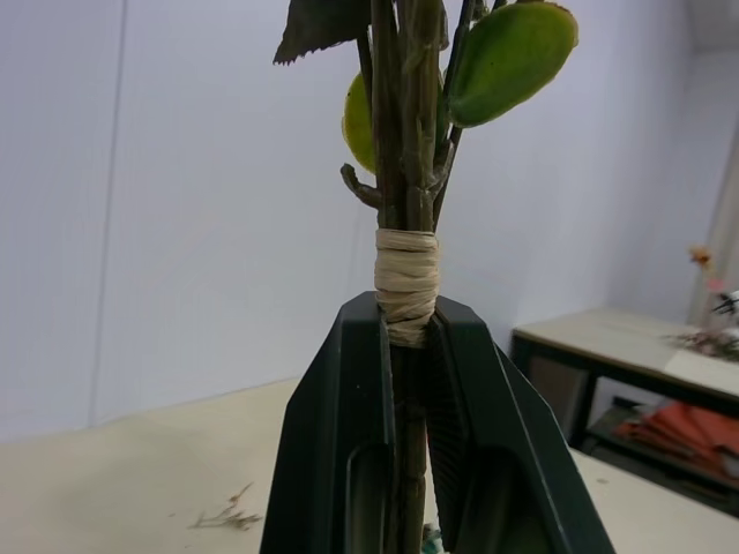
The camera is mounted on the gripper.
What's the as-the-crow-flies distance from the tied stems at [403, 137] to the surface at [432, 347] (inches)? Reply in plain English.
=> The tied stems at [403, 137] and the surface at [432, 347] are 1.6 in apart.
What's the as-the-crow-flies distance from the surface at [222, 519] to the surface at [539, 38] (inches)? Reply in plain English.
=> The surface at [222, 519] and the surface at [539, 38] are 15.6 in apart.
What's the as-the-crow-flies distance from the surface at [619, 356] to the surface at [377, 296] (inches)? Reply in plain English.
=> The surface at [619, 356] and the surface at [377, 296] are 44.0 in apart.
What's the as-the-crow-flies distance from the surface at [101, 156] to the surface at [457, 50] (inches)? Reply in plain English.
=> The surface at [101, 156] and the surface at [457, 50] are 17.5 in apart.
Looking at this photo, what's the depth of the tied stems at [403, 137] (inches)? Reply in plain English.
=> The tied stems at [403, 137] lies at roughly 3.5 in from the camera.
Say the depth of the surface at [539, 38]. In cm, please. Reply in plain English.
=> The distance from the camera to the surface at [539, 38] is 8.7 cm.
